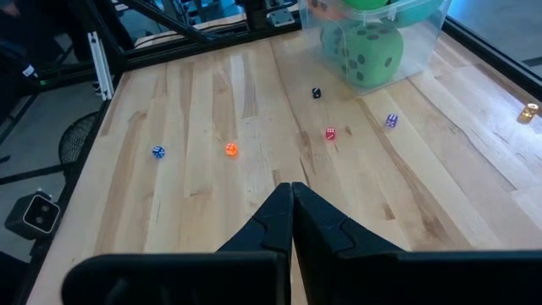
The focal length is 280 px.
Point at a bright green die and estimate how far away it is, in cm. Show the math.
Location: (371, 54)
Opposite edges: (359, 85), (380, 23)
Size in pixels = √((380 − 359)² + (85 − 23)²) = 65 px
True size ≈ 10.7 cm
Depth = focal length × true size / size in pixels = 280 × 10.7 / 65 = 46.1 cm
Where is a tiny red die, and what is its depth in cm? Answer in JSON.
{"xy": [330, 131], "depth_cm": 42.1}
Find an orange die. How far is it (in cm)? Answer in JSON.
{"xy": [230, 146], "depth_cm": 43.6}
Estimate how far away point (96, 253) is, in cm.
35.5
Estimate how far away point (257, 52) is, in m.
0.64
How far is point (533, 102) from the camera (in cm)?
39.8
